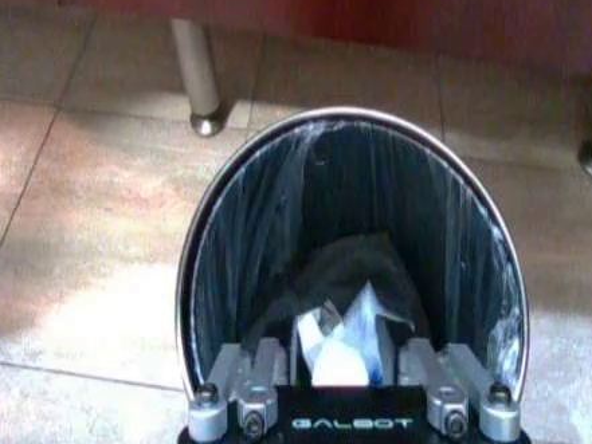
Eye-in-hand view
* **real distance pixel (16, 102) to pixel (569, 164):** 34.7 in
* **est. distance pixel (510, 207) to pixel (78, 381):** 23.9 in
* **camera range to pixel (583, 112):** 27.4 in
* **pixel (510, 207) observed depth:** 24.9 in
